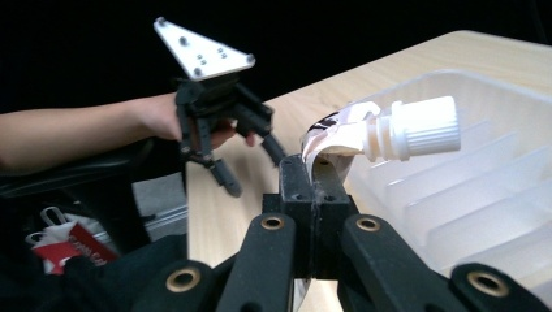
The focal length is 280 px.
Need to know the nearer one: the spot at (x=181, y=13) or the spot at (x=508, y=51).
The spot at (x=508, y=51)
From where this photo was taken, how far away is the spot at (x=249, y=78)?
Around 1.083 m
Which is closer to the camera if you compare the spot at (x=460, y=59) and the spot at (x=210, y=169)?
The spot at (x=210, y=169)
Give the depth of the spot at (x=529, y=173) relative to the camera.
Around 0.218 m
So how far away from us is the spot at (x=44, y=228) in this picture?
Around 1.036 m
